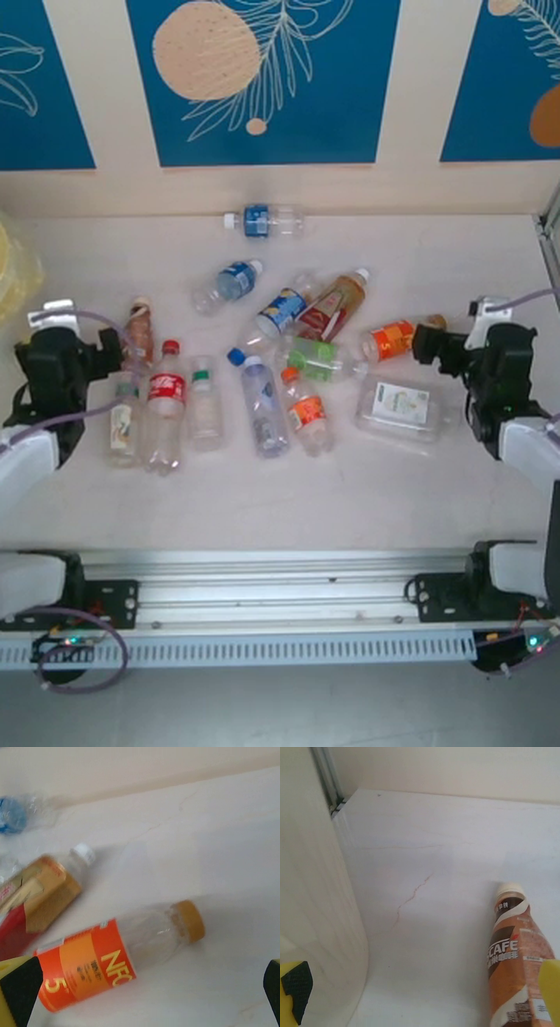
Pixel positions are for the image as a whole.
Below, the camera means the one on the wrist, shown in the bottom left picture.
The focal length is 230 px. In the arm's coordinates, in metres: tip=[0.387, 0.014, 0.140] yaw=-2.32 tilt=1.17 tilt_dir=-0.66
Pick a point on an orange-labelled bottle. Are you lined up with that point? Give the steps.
Orange-labelled bottle: at (115, 960)
Spot straight below the gripper: (183, 1023)
Offset right in the image: about -0.046 m
Offset up in the image: about 0.039 m
Image right, in the arm's axes = (cos(yaw), sin(yaw)) = (cos(-2.32), sin(-2.32)) = (-0.681, -0.732)
Image up, in the arm's axes = (-sin(yaw), cos(yaw)) = (0.732, -0.681)
Move = offset right * image right + offset up * image up = -0.046 * (-0.681, -0.732) + 0.039 * (0.732, -0.681) = (0.060, 0.007) m
Target = tip + move = (0.387, 0.014) + (0.060, 0.007) = (0.447, 0.021) m
Length of the move = sqrt(0.060^2 + 0.007^2) = 0.060 m
Lined up (within 0.02 m)? 0.060 >= 0.02, so no
